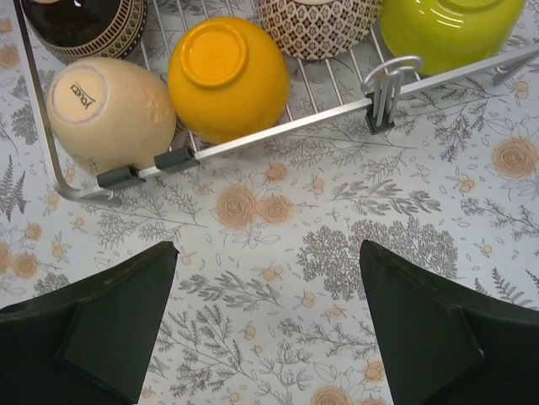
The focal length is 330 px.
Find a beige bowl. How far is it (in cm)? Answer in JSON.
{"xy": [109, 107], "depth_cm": 25.4}
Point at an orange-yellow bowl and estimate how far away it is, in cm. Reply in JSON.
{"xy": [229, 84], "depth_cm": 25.1}
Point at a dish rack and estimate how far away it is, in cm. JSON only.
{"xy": [396, 79], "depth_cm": 22.7}
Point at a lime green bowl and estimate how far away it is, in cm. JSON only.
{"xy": [453, 34], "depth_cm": 24.5}
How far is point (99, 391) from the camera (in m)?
0.08
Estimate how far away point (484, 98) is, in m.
0.32
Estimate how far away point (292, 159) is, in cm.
34.3
